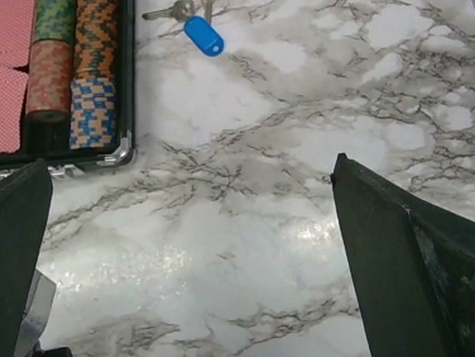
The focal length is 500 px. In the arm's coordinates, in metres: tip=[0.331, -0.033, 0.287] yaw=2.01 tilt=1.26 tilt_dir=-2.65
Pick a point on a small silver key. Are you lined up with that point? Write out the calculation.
Small silver key: at (183, 9)
Going straight down, the gripper lands at: (266, 257)
Gap right in the image ≈ -0.067 m
Gap up in the image ≈ 0.235 m
Image right, in the arm's axes = (cos(yaw), sin(yaw)) = (cos(2.01), sin(2.01)) = (-0.425, 0.905)
Image up, in the arm's axes = (-sin(yaw), cos(yaw)) = (-0.905, -0.425)
Move = gap right × image right + gap up × image up = -0.067 × (-0.425, 0.905) + 0.235 × (-0.905, -0.425) = (-0.184, -0.161) m
Target = tip + move = (0.331, -0.033) + (-0.184, -0.161) = (0.147, -0.194) m
Distance to move = √((-0.184)² + (-0.161)²) = 0.244 m
Lined up (within 0.02 m)? 0.244 ≥ 0.02, so no
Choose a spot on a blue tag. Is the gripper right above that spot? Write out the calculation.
Blue tag: at (200, 31)
Going straight down, the gripper lands at: (266, 257)
Gap right in the image ≈ -0.051 m
Gap up in the image ≈ 0.207 m
Image right, in the arm's axes = (cos(yaw), sin(yaw)) = (cos(2.01), sin(2.01)) = (-0.425, 0.905)
Image up, in the arm's axes = (-sin(yaw), cos(yaw)) = (-0.905, -0.425)
Move = gap right × image right + gap up × image up = -0.051 × (-0.425, 0.905) + 0.207 × (-0.905, -0.425) = (-0.166, -0.134) m
Target = tip + move = (0.331, -0.033) + (-0.166, -0.134) = (0.165, -0.167) m
Distance to move = √((-0.166)² + (-0.134)²) = 0.213 m
Lined up (within 0.02 m)? 0.213 ≥ 0.02, so no
